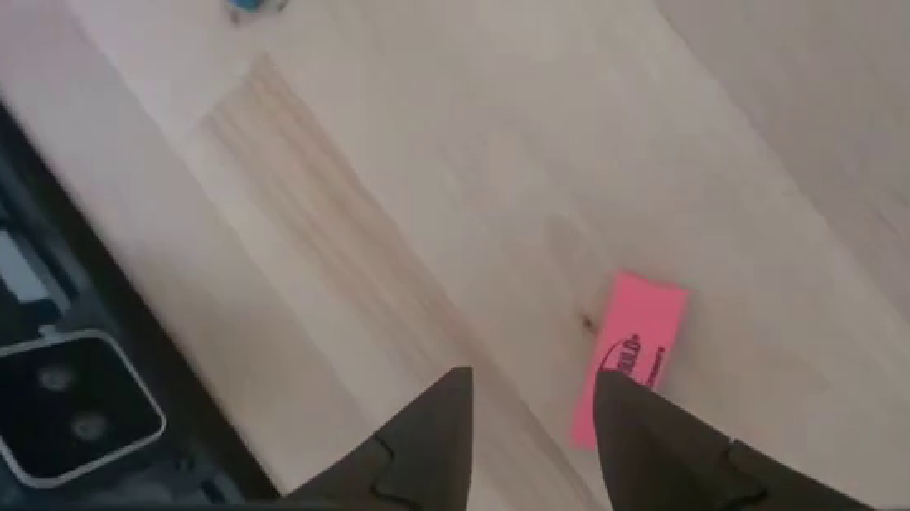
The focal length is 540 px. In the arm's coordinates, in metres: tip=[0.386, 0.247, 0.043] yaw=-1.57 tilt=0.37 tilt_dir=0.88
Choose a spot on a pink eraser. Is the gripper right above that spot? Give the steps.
Pink eraser: at (632, 352)
Spot straight below the gripper: (570, 343)
Gap right in the image ≈ 0.017 m
Gap up in the image ≈ 0.000 m
Image right, in the arm's axes = (cos(yaw), sin(yaw)) = (cos(-1.57), sin(-1.57)) = (0.001, -1.000)
Image up, in the arm's axes = (-sin(yaw), cos(yaw)) = (1.000, 0.001)
Move = gap right × image right + gap up × image up = 0.017 × (0.001, -1.000) + 0.000 × (1.000, 0.001) = (0.000, -0.017) m
New position = tip + move = (0.386, 0.247) + (0.000, -0.017) = (0.386, 0.230) m
Distance to move = √(0.000² + (-0.017)²) = 0.017 m
Lined up (within 0.02 m)? 0.017 < 0.02, so yes
